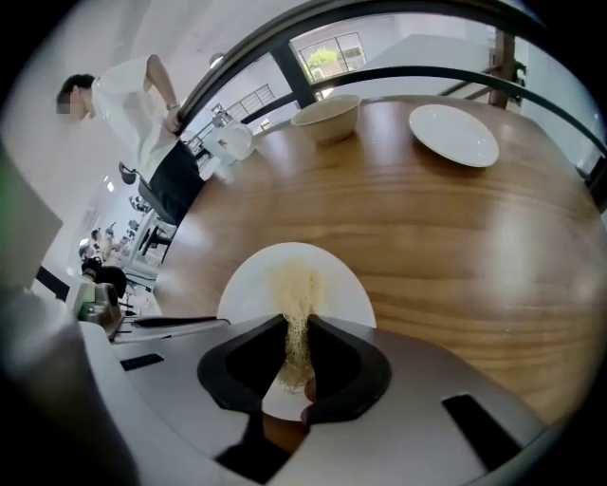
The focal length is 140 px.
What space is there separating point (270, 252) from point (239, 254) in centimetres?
6.0

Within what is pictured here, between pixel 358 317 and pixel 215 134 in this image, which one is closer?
pixel 358 317

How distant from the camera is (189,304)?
0.192 metres

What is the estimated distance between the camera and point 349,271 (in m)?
0.107

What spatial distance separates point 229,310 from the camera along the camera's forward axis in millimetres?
135

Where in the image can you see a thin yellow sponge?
(296,308)

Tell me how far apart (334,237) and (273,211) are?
0.095m

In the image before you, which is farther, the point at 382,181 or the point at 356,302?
the point at 382,181

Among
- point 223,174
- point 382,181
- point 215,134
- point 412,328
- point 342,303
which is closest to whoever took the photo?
point 412,328

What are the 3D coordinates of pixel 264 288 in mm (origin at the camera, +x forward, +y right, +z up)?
(139, -37, -43)

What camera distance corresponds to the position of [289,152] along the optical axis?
0.797ft

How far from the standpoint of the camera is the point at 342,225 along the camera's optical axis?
0.134 m

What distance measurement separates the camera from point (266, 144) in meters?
0.318

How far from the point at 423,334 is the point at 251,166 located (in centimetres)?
37.6

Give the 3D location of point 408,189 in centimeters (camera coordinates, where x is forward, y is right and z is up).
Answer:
(11.8, 10.6, 5.6)

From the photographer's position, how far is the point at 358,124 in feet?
0.652

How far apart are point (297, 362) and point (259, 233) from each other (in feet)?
0.476

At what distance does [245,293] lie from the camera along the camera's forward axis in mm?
139
